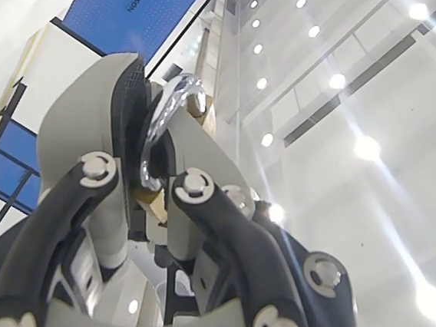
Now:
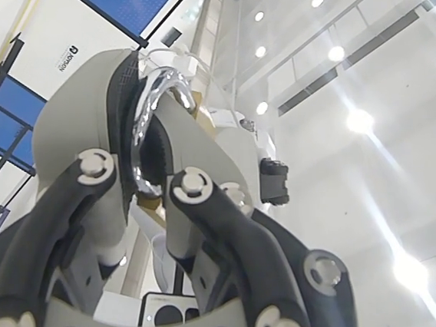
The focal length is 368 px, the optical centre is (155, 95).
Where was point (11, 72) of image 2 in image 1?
[14, 116]
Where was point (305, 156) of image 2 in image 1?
[314, 187]
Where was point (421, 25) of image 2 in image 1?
[419, 49]
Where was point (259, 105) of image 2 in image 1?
[264, 137]
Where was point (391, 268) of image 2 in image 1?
[414, 300]
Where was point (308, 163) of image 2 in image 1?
[318, 194]
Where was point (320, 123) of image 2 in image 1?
[327, 152]
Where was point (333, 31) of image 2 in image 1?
[332, 60]
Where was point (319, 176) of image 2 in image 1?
[331, 207]
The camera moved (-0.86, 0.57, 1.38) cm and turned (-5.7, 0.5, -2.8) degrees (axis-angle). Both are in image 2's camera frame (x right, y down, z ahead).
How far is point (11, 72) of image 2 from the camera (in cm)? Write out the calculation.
In image 1: (14, 116)
Lens distortion: small
With the camera's turn undone = (14, 116) rotated by (5.7, -0.5, 2.8) degrees = (10, 72)
Parallax in x = 10 - 11 = -1 px, too small to triangulate
Estimated depth ≈ 484.3 cm
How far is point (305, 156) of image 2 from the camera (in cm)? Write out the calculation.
In image 1: (314, 187)
Lens distortion: small
With the camera's turn undone = (314, 187) rotated by (5.7, -0.5, 2.8) degrees = (303, 156)
Parallax in x = 303 - 305 = -2 px, too small to triangulate
Estimated depth ≈ 995.4 cm
